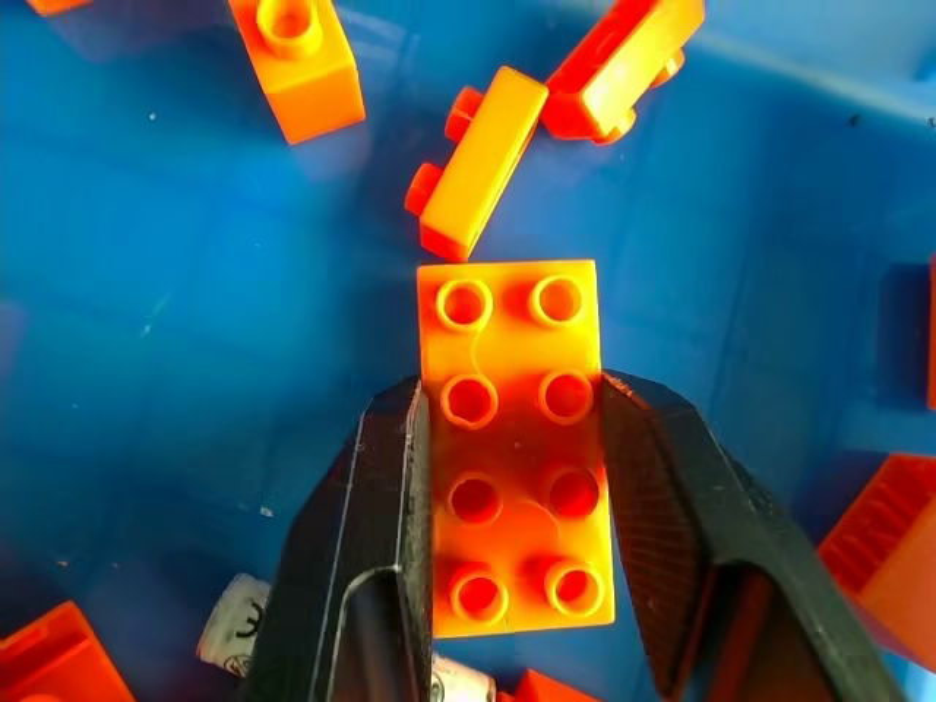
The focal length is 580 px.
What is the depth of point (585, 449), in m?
0.094
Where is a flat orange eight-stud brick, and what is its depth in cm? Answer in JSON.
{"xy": [514, 465], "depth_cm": 9.3}
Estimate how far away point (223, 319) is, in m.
0.105
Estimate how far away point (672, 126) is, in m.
0.115
